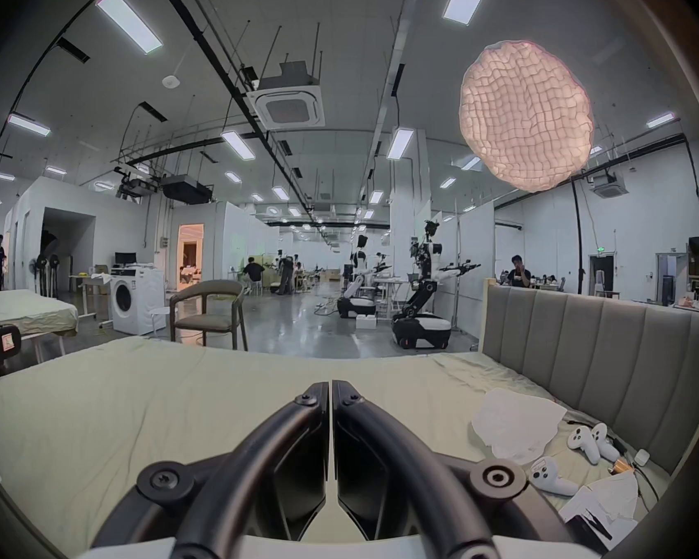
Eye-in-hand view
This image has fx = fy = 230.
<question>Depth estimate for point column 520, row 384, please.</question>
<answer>66.6 cm</answer>
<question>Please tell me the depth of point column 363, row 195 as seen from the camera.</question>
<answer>823.2 cm</answer>
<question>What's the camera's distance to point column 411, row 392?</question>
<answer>71.5 cm</answer>
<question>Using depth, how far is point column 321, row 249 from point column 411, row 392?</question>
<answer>747.8 cm</answer>
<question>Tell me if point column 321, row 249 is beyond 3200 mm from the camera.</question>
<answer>yes</answer>
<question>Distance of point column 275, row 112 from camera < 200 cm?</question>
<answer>no</answer>
